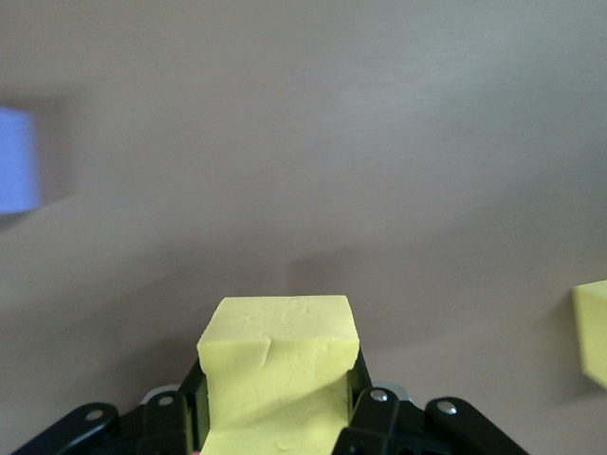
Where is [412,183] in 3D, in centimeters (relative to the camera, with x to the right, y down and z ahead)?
(6.5, -2.8, 22.6)

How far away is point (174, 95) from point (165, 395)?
0.18m

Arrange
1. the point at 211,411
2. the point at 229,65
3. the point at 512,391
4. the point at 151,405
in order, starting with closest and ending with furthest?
the point at 151,405
the point at 211,411
the point at 229,65
the point at 512,391

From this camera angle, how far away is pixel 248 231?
23.2 cm

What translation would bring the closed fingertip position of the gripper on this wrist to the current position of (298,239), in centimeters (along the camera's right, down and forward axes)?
(0.6, -5.3, 6.8)

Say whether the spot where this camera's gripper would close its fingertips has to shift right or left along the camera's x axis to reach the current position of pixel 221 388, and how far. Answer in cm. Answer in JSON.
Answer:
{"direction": "left", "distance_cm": 1.9}

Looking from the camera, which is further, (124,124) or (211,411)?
(124,124)

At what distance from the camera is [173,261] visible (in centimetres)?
23.5

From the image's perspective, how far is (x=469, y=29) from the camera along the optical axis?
8.40 inches

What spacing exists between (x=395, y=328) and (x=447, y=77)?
6.24 inches

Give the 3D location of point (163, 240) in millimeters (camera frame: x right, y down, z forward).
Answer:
(-91, 7, 234)

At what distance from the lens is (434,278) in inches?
9.16

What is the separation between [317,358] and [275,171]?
0.13 metres

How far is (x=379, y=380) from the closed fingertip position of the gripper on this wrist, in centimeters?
10.7

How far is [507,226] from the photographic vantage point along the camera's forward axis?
0.23 m

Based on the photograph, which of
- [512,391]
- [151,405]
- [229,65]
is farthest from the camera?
[512,391]

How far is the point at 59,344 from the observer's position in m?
0.24

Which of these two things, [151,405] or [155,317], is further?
[155,317]

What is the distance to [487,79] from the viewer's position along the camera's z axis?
0.710 feet

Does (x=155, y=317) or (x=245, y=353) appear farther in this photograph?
(x=155, y=317)

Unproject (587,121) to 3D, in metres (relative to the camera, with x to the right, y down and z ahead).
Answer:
(0.169, -0.064, 0.218)

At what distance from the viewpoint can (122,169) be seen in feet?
0.75

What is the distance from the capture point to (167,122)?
0.738 ft

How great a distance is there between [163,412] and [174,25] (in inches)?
8.32

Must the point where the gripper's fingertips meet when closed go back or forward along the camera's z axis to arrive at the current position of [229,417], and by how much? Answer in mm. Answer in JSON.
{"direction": "back", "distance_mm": 32}

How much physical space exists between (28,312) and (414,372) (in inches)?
10.15

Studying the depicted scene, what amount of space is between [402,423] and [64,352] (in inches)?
9.23
